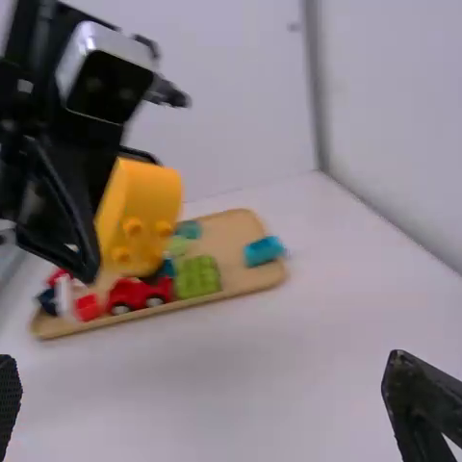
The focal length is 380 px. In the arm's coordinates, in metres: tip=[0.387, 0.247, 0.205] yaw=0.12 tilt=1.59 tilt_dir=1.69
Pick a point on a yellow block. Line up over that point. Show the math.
Yellow block: at (140, 207)
Where the gripper would land: below the picture
Offset right in the picture ≈ -0.024 m
Offset up in the picture ≈ 0.090 m
Picture right, in the arm's axes = (cos(yaw), sin(yaw)) = (cos(0.12), sin(0.12)) = (0.993, 0.120)
Picture up, in the arm's axes = (-sin(yaw), cos(yaw)) = (-0.120, 0.993)
Move = offset right × picture right + offset up × picture up = -0.024 × (0.993, 0.120) + 0.090 × (-0.120, 0.993) = (-0.035, 0.086) m
New position = tip + move = (0.387, 0.247) + (-0.035, 0.086) = (0.352, 0.333) m
Distance to move = √((-0.035)² + 0.086²) = 0.093 m
Lined up to begin with (within 0.02 m)? 0.093 ≥ 0.02, so no
